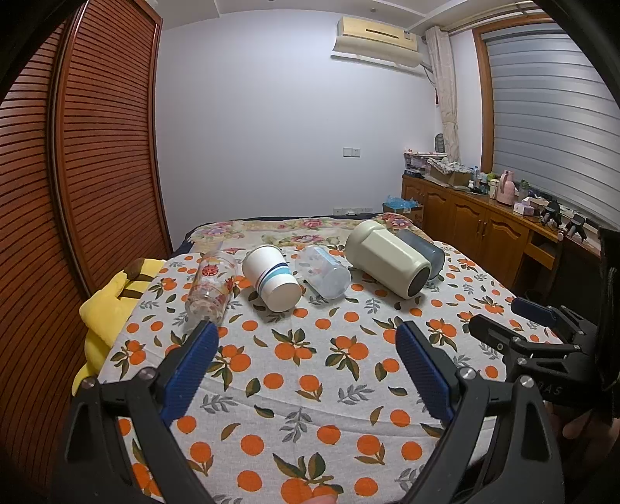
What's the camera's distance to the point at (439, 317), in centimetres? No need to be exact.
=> ~31 centimetres
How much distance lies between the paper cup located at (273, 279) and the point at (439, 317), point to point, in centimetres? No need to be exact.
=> ~25 centimetres
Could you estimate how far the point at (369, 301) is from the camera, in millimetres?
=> ~352 millimetres
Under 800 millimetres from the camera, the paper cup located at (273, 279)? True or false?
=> true
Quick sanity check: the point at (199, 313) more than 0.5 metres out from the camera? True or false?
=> false
